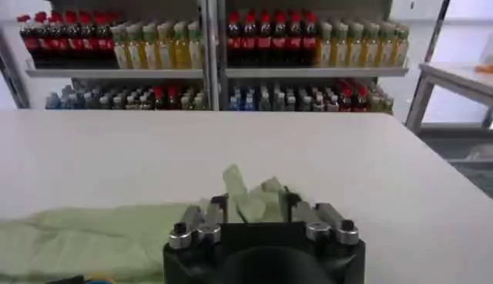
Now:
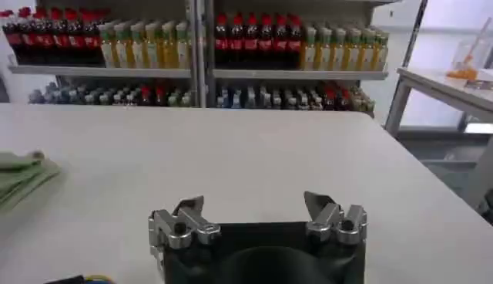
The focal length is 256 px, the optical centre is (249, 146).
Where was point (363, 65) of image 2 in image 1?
[381, 61]
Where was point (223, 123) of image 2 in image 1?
[237, 127]
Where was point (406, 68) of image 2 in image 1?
[428, 63]
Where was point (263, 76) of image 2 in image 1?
[276, 74]
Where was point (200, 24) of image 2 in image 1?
[212, 22]
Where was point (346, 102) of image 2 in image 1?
[363, 100]
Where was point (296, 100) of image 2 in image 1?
[311, 99]
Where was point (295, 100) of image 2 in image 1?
[310, 99]
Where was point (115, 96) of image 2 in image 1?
[128, 98]
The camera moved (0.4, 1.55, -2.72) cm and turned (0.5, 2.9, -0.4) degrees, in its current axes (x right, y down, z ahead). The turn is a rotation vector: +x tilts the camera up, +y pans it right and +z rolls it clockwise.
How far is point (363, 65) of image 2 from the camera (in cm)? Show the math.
Match in image 1: (381, 61)
Lens distortion: small
Without the rotation = (381, 61) rotated by (-0.5, -2.9, 0.4) degrees = (365, 66)
Parallax in x = 365 − 363 = 2 px, too small to triangulate
Depth ≈ 128.9 cm
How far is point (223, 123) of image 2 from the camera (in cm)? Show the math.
Match in image 1: (237, 127)
Lens distortion: small
Without the rotation = (237, 127) rotated by (-0.5, -2.9, 0.4) degrees = (224, 129)
Parallax in y = 129 − 123 = 6 px, too small to triangulate
Depth ≈ 55.4 cm
